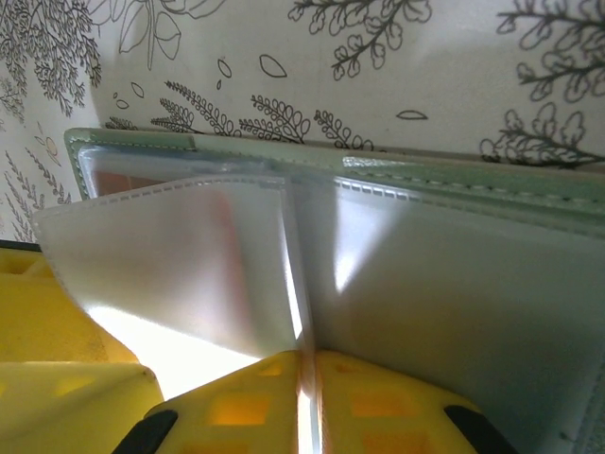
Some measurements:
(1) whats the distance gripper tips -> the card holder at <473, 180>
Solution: approximately 62 millimeters
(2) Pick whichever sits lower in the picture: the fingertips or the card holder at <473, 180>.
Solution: the fingertips
